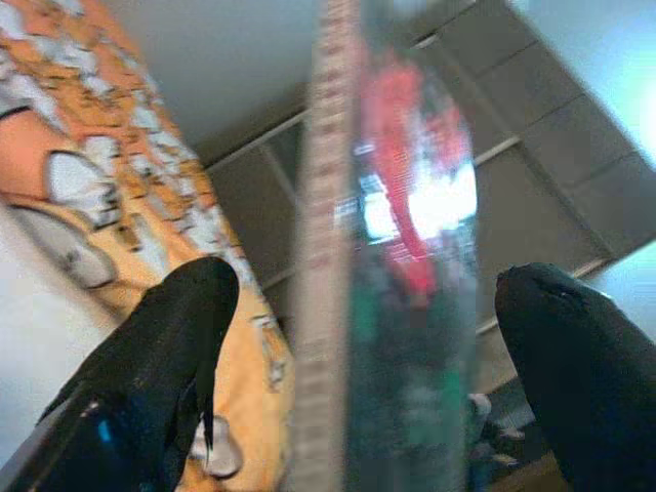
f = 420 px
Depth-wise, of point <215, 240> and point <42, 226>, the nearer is point <42, 226>.
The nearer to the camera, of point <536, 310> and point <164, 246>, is point <536, 310>.
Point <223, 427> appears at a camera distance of 55.9 centimeters.
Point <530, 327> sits 8.5 centimeters from the camera.
